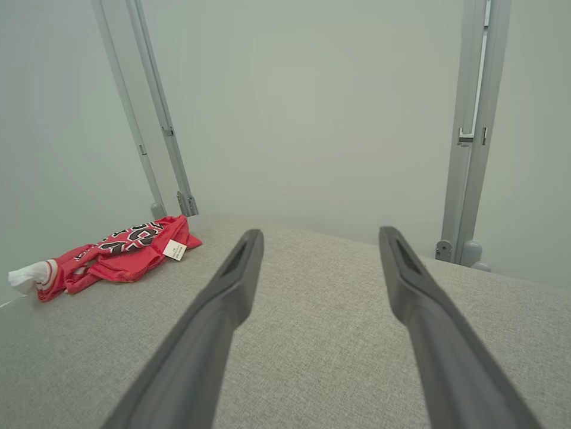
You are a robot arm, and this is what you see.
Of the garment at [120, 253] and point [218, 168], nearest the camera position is the garment at [120, 253].
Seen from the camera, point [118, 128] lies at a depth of 101.5 cm.
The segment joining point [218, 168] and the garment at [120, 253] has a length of 63.4 cm.
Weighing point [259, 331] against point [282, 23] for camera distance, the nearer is point [259, 331].
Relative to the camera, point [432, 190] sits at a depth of 65.2 cm.
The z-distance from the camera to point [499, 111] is 52.8 cm.
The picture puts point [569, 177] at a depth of 49.6 cm.
